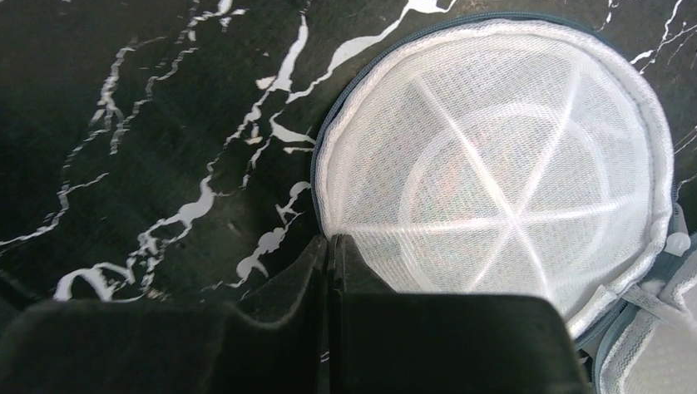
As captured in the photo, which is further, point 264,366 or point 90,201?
point 90,201

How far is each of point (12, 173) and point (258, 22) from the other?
0.377 feet

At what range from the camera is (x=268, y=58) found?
0.142 m

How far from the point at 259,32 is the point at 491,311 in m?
0.139

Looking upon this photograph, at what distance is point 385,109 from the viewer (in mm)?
147

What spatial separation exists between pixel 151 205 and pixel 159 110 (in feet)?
0.128

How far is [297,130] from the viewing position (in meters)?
0.149

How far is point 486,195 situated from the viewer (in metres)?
0.154

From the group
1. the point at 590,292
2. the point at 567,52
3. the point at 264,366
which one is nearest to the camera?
the point at 264,366

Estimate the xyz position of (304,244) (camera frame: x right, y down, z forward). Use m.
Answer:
(-0.020, 0.021, 0.159)

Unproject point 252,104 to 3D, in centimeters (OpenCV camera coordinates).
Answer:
(-3.9, -3.7, 14.5)

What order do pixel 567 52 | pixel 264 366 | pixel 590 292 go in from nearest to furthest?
pixel 264 366
pixel 567 52
pixel 590 292

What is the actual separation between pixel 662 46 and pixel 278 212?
0.592ft

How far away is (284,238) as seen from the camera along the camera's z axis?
15.8cm

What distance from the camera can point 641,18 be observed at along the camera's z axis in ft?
0.496

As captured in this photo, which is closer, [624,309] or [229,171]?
[229,171]

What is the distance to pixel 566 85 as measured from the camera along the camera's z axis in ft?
0.490

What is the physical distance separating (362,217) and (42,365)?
0.424 ft

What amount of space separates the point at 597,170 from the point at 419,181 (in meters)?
0.080

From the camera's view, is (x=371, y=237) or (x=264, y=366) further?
(x=371, y=237)

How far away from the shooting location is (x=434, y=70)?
0.477 ft

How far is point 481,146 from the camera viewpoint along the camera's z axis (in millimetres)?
151

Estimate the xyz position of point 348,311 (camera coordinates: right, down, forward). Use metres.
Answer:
(0.000, 0.011, 0.034)
